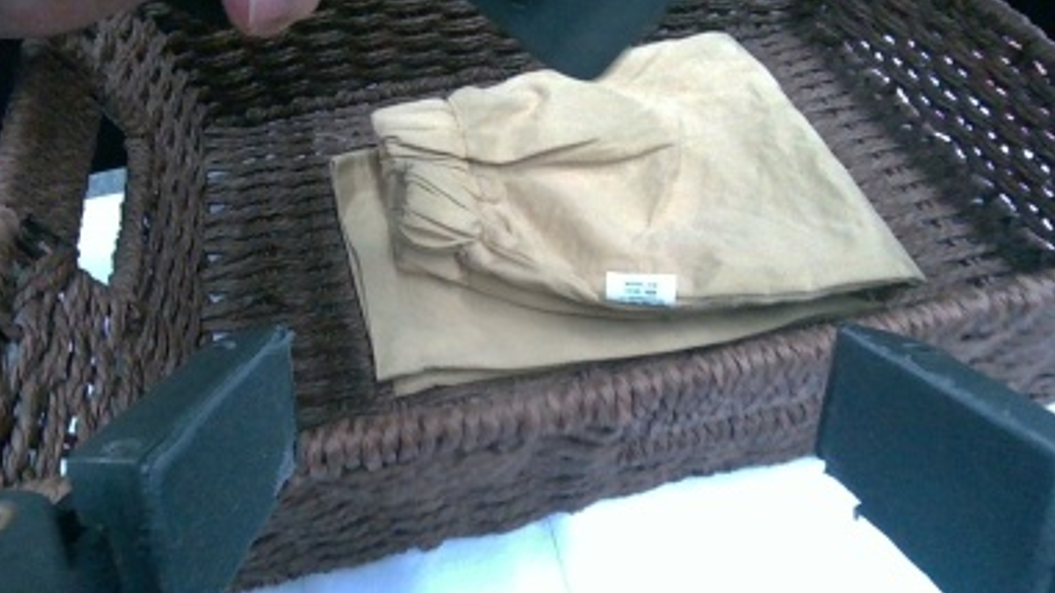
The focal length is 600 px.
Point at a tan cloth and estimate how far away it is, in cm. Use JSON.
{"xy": [654, 170], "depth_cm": 27.8}
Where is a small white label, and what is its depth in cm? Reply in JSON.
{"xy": [632, 289], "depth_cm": 22.2}
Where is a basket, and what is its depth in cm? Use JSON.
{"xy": [940, 95], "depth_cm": 29.6}
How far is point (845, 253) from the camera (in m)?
0.236
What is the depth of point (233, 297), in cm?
27.9
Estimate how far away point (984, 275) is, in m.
0.262
